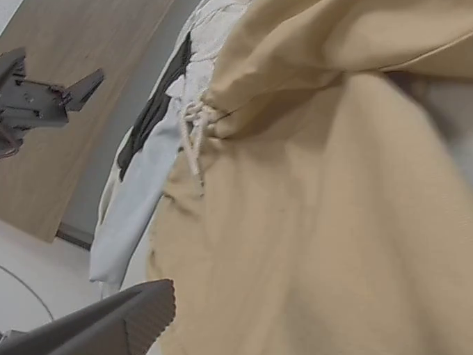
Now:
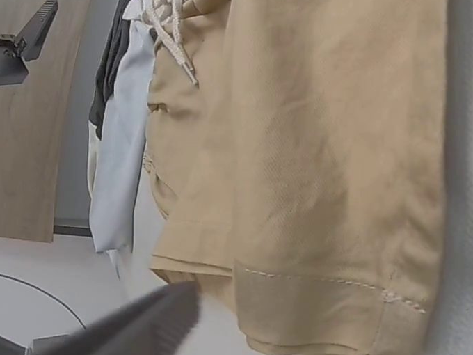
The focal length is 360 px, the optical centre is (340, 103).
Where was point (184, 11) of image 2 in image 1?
[207, 131]
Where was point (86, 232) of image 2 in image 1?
[85, 249]
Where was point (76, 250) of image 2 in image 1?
[72, 259]
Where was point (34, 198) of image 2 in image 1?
[47, 201]
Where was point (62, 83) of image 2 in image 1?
[103, 109]
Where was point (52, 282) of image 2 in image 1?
[38, 279]
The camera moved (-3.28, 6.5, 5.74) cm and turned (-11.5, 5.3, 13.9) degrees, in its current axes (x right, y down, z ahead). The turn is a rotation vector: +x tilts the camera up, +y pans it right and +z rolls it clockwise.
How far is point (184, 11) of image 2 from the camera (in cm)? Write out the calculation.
Match in image 1: (207, 131)
Lens distortion: too large to triangulate
Depth by eye ≈ 25.1 cm
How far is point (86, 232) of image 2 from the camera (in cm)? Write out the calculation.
Match in image 1: (85, 249)
Lens distortion: too large to triangulate
Depth by eye ≈ 78.6 cm
